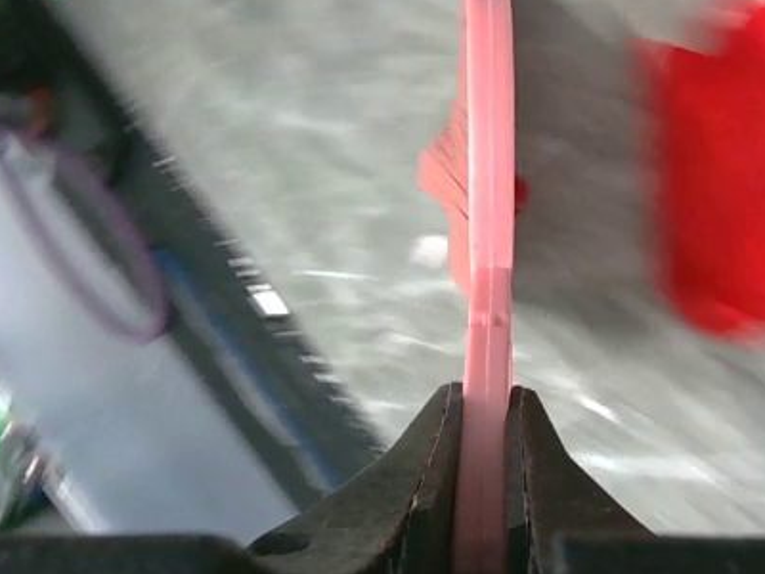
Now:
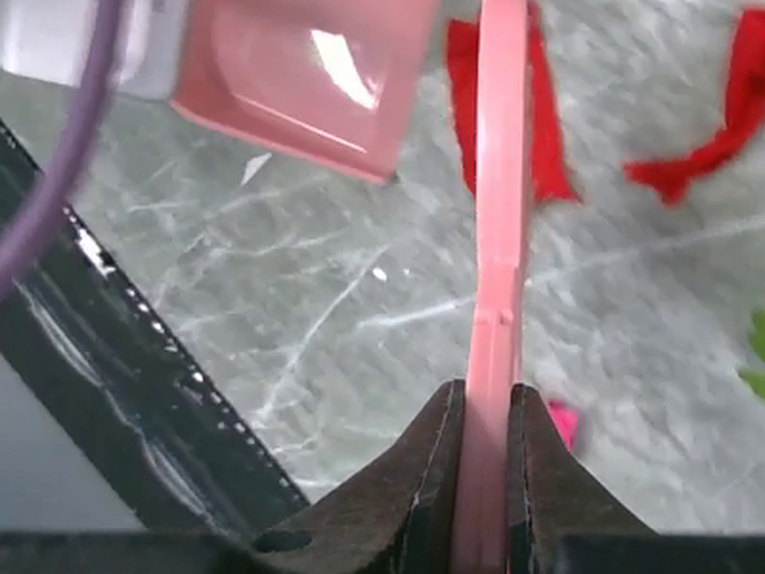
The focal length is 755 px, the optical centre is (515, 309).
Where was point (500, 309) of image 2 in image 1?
moved
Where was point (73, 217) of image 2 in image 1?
[250, 270]
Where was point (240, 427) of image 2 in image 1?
hidden
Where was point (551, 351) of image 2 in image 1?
out of view
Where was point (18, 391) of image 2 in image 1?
[224, 425]
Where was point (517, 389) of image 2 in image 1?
on the gripper
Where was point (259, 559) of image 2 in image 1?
on the gripper
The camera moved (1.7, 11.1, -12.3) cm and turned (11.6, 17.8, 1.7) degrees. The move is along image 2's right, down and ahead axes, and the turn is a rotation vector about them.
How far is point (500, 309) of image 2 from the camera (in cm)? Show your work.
In image 1: it moved, so can't triangulate
Estimated depth ≈ 15.4 cm
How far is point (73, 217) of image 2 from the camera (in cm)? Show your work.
In image 1: (250, 270)
Lens distortion: small
Corrected for the turn = (250, 270) rotated by (-11.6, -17.8, -1.7) degrees = (-62, 446)
Disparity in y = 446 - 217 = 229 px
Pixels from centre = 446 - 309 = 137 px
Depth = (focal length × move down - pixels from centre × move ahead) / disparity = (755 × 11.1 - 137 × (-12.3)) / 229 = (8380.5 - (-1685.1)) / 229 = 10065.6 / 229 = 44.0 cm
